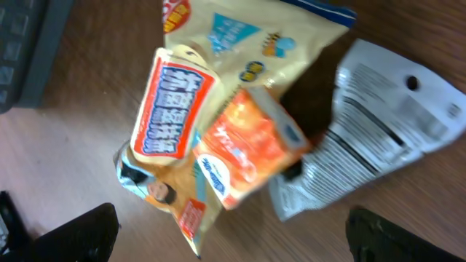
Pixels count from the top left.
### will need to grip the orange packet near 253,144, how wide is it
It's about 4.9 centimetres across.

